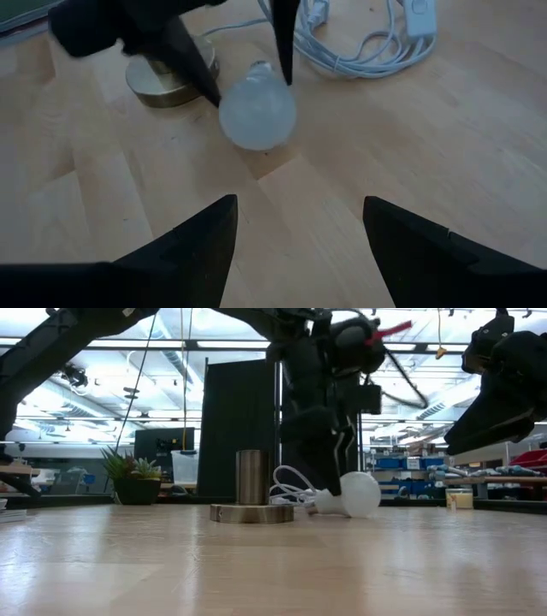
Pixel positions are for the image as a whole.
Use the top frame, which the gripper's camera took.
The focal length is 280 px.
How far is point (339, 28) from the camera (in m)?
0.313
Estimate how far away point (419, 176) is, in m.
0.202
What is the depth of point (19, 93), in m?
0.323
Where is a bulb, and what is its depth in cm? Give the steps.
Pixel: (257, 113)
Endpoints: (230, 140), (286, 86)
Span in the image = sqrt((286 - 230)^2 + (140 - 86)^2) = 78 px
True span: about 6.0 cm
Distance from the camera = focal length * true span / span in the image = 280 * 6.0 / 78 = 21.5 cm
